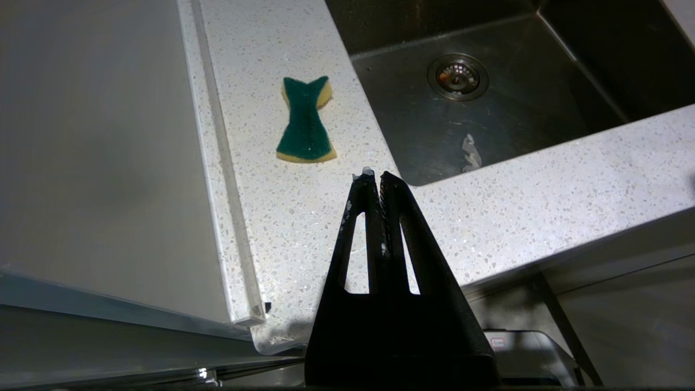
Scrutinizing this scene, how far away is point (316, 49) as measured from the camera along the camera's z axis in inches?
15.37

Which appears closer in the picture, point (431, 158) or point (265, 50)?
point (265, 50)

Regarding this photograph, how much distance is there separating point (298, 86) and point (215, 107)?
85 millimetres

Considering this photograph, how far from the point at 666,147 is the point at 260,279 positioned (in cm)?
42.6

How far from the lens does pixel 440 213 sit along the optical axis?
1.025 feet

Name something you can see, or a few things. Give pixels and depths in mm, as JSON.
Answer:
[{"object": "green-and-yellow sponge", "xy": [304, 123], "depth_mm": 346}]

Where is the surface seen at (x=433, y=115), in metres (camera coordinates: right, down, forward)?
(0.150, -0.148, 0.624)

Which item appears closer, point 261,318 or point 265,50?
point 261,318

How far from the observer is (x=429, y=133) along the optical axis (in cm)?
60.9

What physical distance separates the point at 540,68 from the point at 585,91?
0.301 feet

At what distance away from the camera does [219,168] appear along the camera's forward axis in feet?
1.040

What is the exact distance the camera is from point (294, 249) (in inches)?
11.85

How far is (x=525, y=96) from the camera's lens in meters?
0.646

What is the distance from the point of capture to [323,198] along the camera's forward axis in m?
0.321

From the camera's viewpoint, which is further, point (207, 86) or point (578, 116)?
point (578, 116)

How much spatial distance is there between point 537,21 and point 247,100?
0.666 metres

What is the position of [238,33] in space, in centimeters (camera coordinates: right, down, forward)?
(-12.3, -18.6, 39.3)

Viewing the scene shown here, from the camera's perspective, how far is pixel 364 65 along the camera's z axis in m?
0.666
